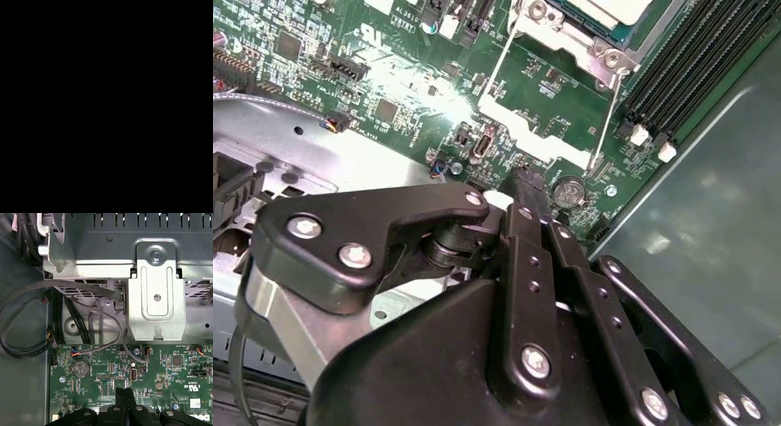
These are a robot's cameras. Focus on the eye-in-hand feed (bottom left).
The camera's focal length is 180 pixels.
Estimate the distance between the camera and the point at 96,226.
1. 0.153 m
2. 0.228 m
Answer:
1.
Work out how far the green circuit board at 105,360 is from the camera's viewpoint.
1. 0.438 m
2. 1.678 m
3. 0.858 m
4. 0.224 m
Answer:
4.
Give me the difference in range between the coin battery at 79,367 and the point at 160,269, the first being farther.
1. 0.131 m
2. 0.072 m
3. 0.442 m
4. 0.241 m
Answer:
2.
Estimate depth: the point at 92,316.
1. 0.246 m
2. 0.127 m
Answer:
1.
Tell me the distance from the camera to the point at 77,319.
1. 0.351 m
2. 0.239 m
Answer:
2.
